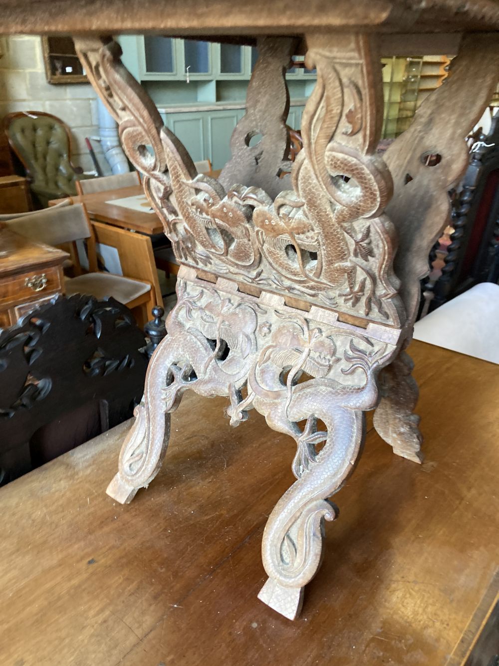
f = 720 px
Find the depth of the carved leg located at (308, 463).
~69.2 cm.
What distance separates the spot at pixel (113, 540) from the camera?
~76.3 cm.
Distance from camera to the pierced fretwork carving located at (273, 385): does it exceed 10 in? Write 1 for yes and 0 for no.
1
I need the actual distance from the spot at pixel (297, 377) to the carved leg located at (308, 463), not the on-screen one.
~8.4 cm.
